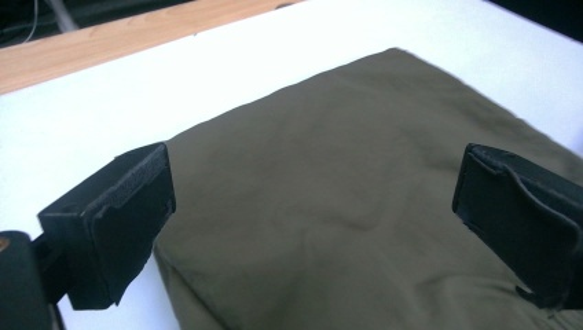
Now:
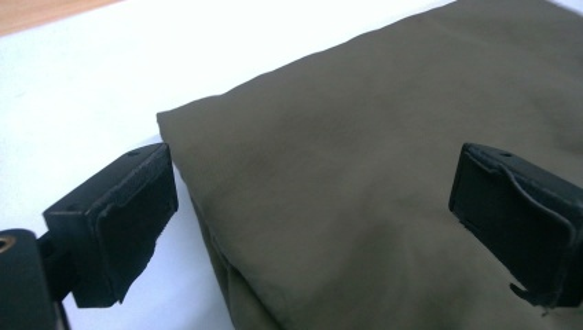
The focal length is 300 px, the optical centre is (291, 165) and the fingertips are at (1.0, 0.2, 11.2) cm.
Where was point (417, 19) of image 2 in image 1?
[325, 75]
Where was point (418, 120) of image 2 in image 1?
[322, 151]
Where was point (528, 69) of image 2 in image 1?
[405, 110]
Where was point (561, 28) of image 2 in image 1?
[429, 79]
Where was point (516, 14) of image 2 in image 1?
[398, 69]
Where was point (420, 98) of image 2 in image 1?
[324, 135]
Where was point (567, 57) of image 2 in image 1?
[434, 100]
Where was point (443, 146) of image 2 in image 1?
[341, 170]
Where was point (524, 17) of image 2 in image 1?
[404, 71]
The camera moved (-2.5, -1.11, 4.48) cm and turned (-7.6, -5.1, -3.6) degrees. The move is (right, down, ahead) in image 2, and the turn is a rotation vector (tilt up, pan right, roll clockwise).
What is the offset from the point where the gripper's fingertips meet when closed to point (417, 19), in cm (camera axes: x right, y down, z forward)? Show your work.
Same point in image 1: (325, 75)
Lens distortion: small
Corrected for the turn = (325, 75) rotated by (7.6, 5.1, 3.6) degrees = (362, 31)
Disparity in x = 362 - 417 = -55 px
Pixels from centre = 362 - 291 = 71 px
Depth = (focal length * move right - pixels from centre * move ahead) / disparity = (300 * (-2.5) - 71 * 4.48) / (-55) = (-750 - 318.08) / (-55) = -1068.08 / (-55) = 19.4 cm
Right of the camera ≈ 8.3 cm
Down from the camera ≈ -9.6 cm
From the fingertips = (right, down, depth) - fingertips = (8.3, -9.6, 19.4) - (1.0, 0.2, 11.2) = (7.3, -9.8, 8.2) cm
Between the fingers? no
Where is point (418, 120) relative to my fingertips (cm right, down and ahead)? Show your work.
Same point in image 1: (322, 151)
Lens distortion: small
Corrected for the turn = (322, 151) rotated by (7.6, 5.1, 3.6) degrees = (352, 113)
Disparity in x = 352 - 418 = -66 px
Pixels from centre = 352 - 291 = 61 px
Depth = (focal length * move right - pixels from centre * move ahead) / disparity = (300 * (-2.5) - 61 * 4.48) / (-66) = (-750 - 273.28) / (-66) = -1023.28 / (-66) = 15.5 cm
Right of the camera = (x - centre x) * depth / focal length = (418 - 291) * 15.5 / 300 = 6.6 cm
Down from the camera = (y - centre y) * depth / focal length = (120 - 165) * 15.5 / 300 = -2.3 cm
From the fingertips = (right, down, depth) - fingertips = (6.6, -2.3, 15.5) - (1.0, 0.2, 11.2) = (5.6, -2.5, 4.3) cm
Between the fingers? no
